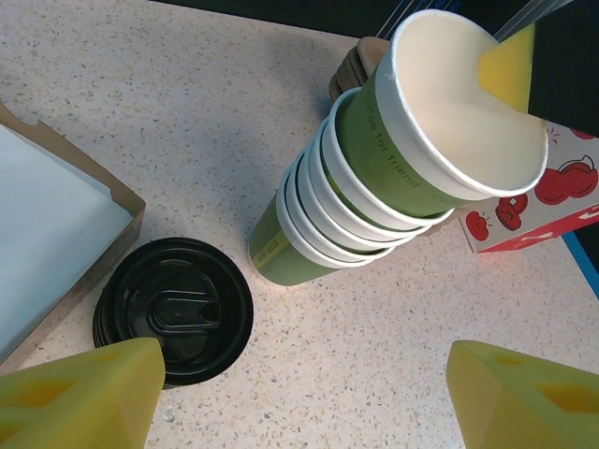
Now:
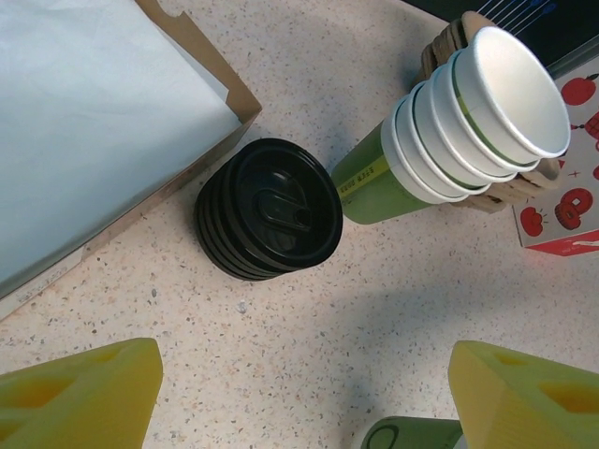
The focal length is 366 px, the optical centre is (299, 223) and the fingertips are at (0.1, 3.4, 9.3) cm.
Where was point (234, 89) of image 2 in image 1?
[115, 187]
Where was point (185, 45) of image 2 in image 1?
[54, 150]
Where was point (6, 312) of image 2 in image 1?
out of view
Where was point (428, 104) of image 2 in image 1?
[305, 181]
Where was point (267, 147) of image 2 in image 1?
[150, 253]
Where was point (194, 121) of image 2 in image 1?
[79, 228]
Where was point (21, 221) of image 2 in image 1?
out of view
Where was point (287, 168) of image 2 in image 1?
[185, 260]
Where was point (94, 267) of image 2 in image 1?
out of view
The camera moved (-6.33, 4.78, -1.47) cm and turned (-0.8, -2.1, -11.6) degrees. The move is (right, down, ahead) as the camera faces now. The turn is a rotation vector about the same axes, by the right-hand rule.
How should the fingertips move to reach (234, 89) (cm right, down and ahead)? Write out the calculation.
In image 1: (115, 187)
Lens distortion: small
Corrected for the turn = (115, 187) rotated by (0.8, 2.1, 11.6) degrees = (142, 148)
Parallax in x = 142 - 234 = -92 px
Pixels from centre = 142 - 299 = -157 px
Depth = (focal length · move right - pixels from centre · move ahead) / parallax = (366 · (-6.33) - (-157) · (-1.47)) / (-92) = (-2316.78 - 230.79) / (-92) = -2547.57 / (-92) = 27.7 cm
Right of the camera ≈ -5.0 cm
Down from the camera ≈ -10.3 cm
Offset = (right, down, depth) - fingertips = (-5.0, -10.3, 27.7) - (0.1, 3.4, 9.3) = (-5.1, -13.7, 18.4) cm
Would closing now pinch that exact spot? no
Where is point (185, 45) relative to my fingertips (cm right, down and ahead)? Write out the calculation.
In image 1: (54, 150)
Lens distortion: small
Corrected for the turn = (54, 150) rotated by (0.8, 2.1, 11.6) degrees = (92, 101)
Parallax in x = 92 - 185 = -93 px
Pixels from centre = 92 - 299 = -207 px
Depth = (focal length · move right - pixels from centre · move ahead) / parallax = (366 · (-6.33) - (-207) · (-1.47)) / (-93) = (-2316.78 - 304.29) / (-93) = -2621.07 / (-93) = 28.2 cm
Right of the camera ≈ -8.9 cm
Down from the camera ≈ -13.9 cm
Offset = (right, down, depth) - fingertips = (-8.9, -13.9, 28.2) - (0.1, 3.4, 9.3) = (-9.0, -17.3, 18.9) cm
Would closing now pinch that exact spot? no
